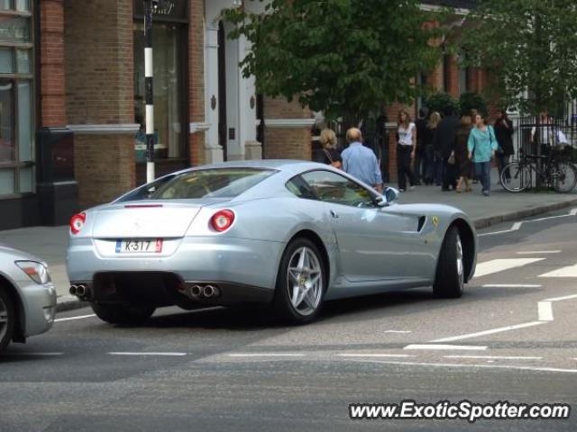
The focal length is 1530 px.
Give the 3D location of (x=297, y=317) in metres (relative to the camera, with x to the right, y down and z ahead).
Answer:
(0.06, 0.77, 11.59)

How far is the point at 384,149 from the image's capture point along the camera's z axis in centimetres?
3672

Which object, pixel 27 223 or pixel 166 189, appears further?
pixel 27 223

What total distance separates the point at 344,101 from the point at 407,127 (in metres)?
8.90

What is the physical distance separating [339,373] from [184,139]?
18.5m

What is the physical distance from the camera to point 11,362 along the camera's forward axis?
10.0 meters

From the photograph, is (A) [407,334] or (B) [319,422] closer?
(B) [319,422]

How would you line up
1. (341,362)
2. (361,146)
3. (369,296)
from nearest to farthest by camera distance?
1. (341,362)
2. (369,296)
3. (361,146)

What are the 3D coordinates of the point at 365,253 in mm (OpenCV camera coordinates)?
(631, 306, 12516)

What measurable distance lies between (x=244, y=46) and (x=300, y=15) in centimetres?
676

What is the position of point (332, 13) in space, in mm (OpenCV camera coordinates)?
(641, -2982, 22422)

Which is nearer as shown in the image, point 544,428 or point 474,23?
point 544,428

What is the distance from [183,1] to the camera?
88.1 ft

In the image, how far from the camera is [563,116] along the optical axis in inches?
1347

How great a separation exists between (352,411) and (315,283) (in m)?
4.21

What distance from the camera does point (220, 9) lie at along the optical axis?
28.6 m

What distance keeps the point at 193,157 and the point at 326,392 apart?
19.2 metres

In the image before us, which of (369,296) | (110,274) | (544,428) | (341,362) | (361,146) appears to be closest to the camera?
(544,428)

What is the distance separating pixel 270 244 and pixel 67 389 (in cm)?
298

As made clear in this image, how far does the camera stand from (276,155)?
31.6 m

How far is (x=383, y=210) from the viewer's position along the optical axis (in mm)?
12969

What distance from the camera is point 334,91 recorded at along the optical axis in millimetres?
23156

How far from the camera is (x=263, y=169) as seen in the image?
1226cm
